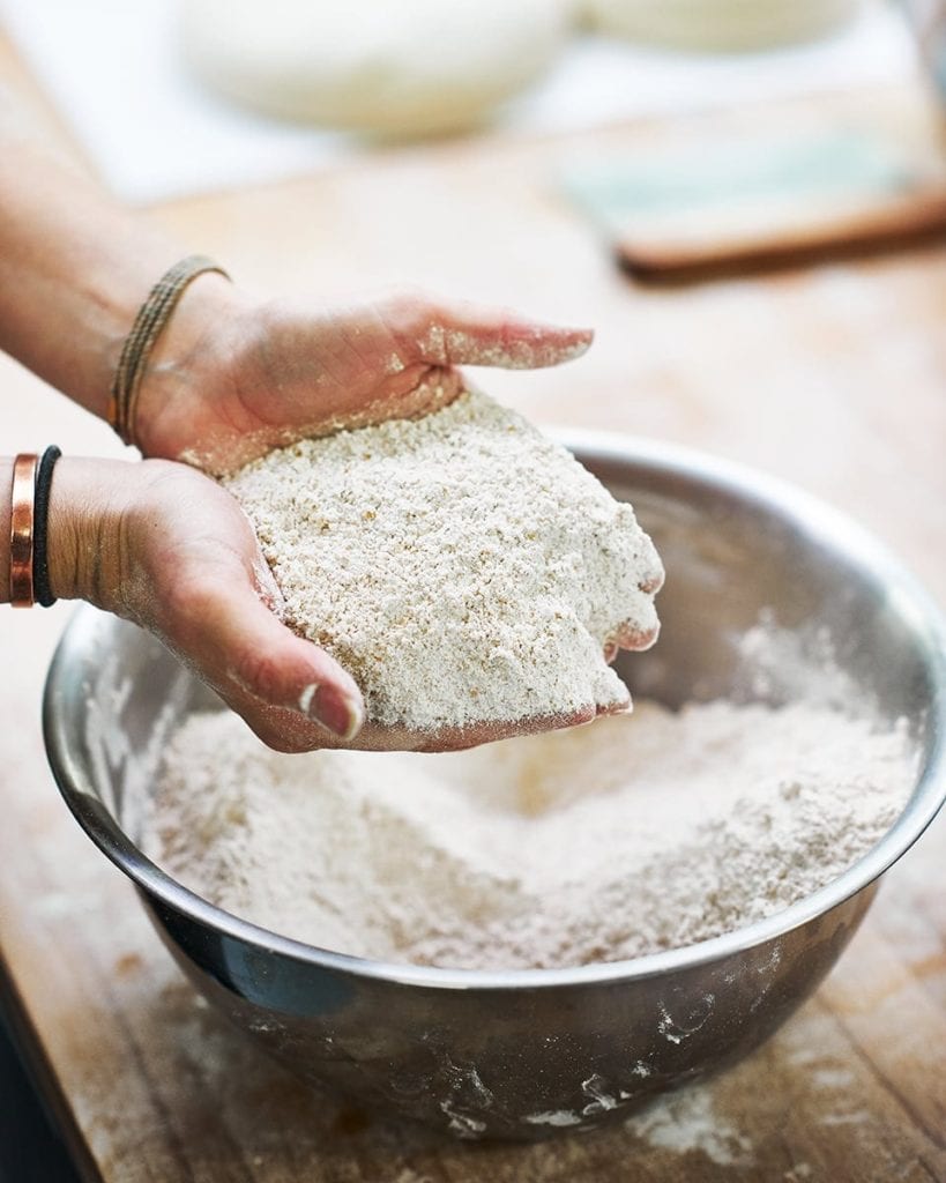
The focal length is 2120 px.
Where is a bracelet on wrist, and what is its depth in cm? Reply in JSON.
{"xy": [147, 340], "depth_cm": 79.3}
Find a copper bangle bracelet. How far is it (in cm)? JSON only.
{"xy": [21, 530], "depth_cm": 70.2}
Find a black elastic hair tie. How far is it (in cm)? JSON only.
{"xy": [42, 528], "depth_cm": 70.3}
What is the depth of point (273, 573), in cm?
70.6
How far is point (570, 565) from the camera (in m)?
0.702
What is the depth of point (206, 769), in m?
0.774
